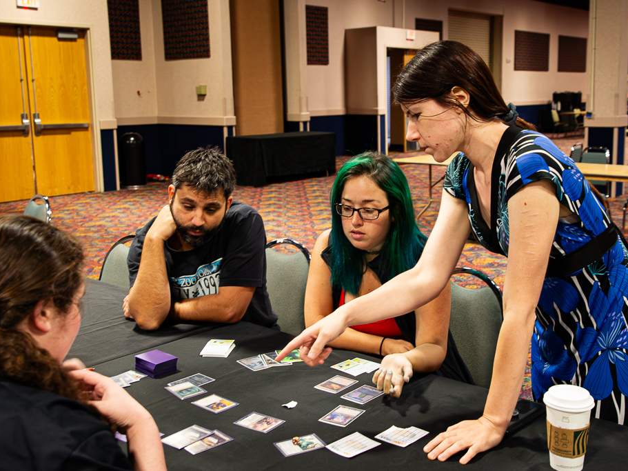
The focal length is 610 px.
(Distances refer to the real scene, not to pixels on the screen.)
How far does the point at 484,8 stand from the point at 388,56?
4459 millimetres

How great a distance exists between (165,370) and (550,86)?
21063mm

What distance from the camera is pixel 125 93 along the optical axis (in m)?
10.9

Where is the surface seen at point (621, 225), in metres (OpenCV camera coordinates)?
(3.35, -0.11, 6.70)

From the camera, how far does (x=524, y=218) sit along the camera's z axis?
49.0 inches

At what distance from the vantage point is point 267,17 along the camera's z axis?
11.4 m

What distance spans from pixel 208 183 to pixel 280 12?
408 inches

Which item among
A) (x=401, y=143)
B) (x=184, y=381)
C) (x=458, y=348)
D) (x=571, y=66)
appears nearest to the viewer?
(x=184, y=381)

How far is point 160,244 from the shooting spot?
2.30 metres

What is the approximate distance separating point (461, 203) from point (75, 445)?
3.55 feet

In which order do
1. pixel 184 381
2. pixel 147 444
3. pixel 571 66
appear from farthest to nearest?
1. pixel 571 66
2. pixel 184 381
3. pixel 147 444

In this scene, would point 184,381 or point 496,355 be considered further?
point 184,381

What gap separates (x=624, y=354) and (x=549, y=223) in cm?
48

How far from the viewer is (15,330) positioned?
874 millimetres

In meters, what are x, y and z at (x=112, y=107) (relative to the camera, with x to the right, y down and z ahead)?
(-3.23, -2.05, 9.77)

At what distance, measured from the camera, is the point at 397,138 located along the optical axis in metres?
14.8

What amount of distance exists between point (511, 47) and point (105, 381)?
19.0m

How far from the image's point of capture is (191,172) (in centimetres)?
226

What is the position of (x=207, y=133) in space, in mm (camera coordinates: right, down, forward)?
(-1919, -1832, 10955)

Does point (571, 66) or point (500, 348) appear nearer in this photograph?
point (500, 348)

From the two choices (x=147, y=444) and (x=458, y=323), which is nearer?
(x=147, y=444)

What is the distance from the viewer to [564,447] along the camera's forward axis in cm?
119

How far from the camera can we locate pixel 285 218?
7239mm
